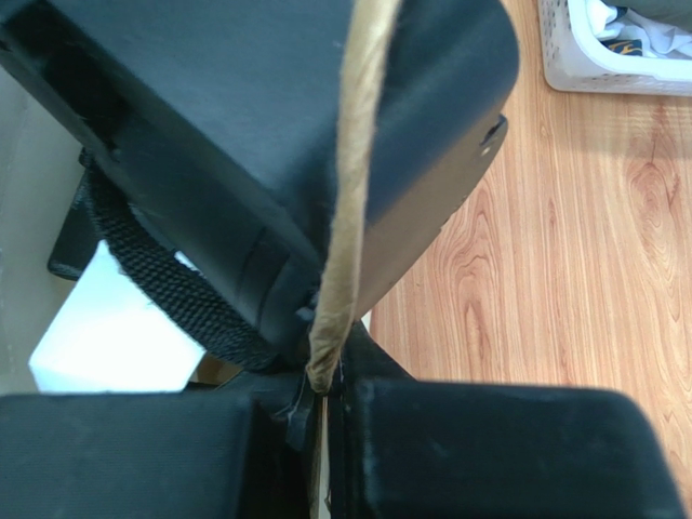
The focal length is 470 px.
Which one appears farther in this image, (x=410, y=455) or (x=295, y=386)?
(x=295, y=386)

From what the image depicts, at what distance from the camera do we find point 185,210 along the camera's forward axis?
0.08 m

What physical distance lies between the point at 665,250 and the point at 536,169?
0.14 meters

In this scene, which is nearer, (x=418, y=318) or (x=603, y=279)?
(x=418, y=318)

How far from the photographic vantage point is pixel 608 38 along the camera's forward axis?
1.246ft

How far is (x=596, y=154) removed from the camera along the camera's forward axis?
0.45 meters

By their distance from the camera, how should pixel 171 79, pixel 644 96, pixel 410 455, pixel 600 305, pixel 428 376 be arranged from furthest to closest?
pixel 644 96 > pixel 600 305 > pixel 428 376 > pixel 171 79 > pixel 410 455

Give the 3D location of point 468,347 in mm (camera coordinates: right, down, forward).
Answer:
(106, 76, 408)

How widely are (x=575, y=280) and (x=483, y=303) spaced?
0.09 m

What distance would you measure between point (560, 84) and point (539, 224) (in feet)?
0.43

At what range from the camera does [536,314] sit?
0.42m

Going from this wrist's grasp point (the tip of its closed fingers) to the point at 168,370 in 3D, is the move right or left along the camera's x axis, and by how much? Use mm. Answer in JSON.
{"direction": "left", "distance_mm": 51}

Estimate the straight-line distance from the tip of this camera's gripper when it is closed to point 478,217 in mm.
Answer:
310

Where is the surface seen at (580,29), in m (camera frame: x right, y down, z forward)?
(0.173, -0.170, 0.348)

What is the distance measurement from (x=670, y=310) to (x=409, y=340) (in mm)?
250

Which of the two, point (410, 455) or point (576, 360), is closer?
point (410, 455)

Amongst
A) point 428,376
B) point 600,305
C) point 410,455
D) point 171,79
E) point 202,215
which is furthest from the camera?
point 600,305

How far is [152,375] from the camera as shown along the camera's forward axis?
5.86 inches

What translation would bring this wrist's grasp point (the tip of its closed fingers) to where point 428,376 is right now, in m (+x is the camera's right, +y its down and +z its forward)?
(0.077, 0.083, 0.250)

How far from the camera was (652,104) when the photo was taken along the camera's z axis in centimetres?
47.1

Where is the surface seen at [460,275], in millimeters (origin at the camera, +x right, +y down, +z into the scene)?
(100, 14, 416)

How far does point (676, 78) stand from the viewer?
14.02 inches

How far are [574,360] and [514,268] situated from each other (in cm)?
9.6

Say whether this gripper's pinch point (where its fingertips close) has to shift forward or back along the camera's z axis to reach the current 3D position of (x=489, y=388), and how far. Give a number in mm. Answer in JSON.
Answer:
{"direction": "back", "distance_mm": 114}

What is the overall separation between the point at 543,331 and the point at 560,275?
5.4cm

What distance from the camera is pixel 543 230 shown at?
0.43m

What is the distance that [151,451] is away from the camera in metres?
0.03
